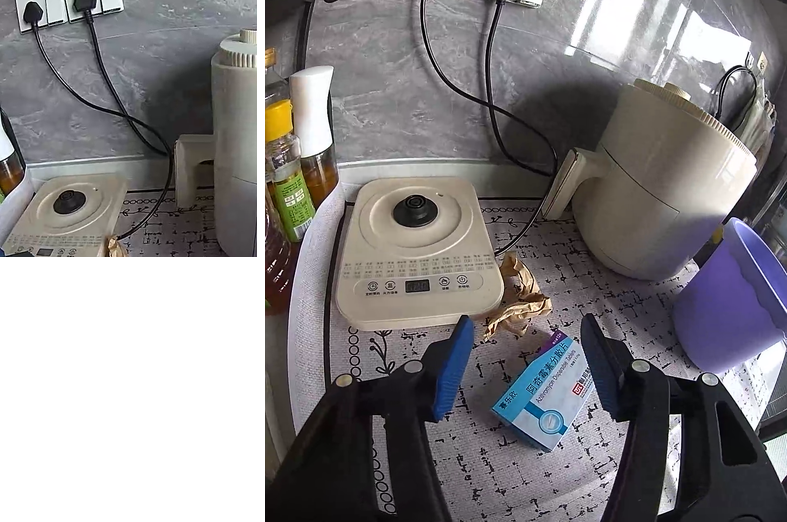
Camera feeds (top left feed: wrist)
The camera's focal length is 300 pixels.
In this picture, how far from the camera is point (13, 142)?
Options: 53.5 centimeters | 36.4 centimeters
53.5 centimeters
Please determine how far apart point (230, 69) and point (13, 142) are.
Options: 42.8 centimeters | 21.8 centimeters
42.8 centimeters
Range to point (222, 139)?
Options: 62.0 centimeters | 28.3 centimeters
28.3 centimeters
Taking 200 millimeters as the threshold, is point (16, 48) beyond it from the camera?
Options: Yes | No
Yes
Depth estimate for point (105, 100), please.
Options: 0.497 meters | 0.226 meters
0.497 meters
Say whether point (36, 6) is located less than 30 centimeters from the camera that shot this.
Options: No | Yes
No
